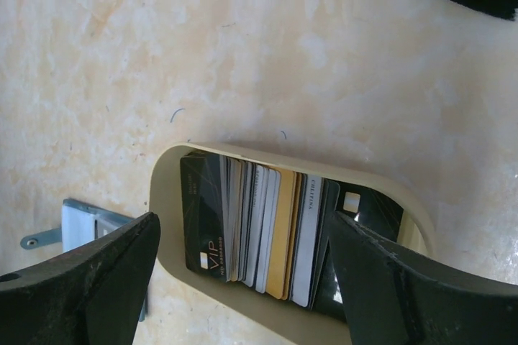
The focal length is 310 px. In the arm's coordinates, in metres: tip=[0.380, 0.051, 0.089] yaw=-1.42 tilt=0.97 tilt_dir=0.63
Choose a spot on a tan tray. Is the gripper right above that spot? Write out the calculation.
Tan tray: pixel (306, 327)
Going straight down, the gripper lands at: (290, 205)
Gap right in the image ~ 0.015 m
Gap up in the image ~ -0.070 m
Image right, in the arm's axes = (cos(yaw), sin(yaw)) = (cos(-1.42), sin(-1.42)) = (0.150, -0.989)
Image up, in the arm's axes = (-sin(yaw), cos(yaw)) = (0.989, 0.150)
Move = gap right * image right + gap up * image up = 0.015 * (0.150, -0.989) + (-0.070) * (0.989, 0.150) = (-0.067, -0.025) m
Target = tip + move = (0.380, 0.051) + (-0.067, -0.025) = (0.313, 0.026) m
Length of the move = sqrt((-0.067)**2 + (-0.025)**2) = 0.072 m
Lined up (within 0.02 m)? 0.072 >= 0.02, so no
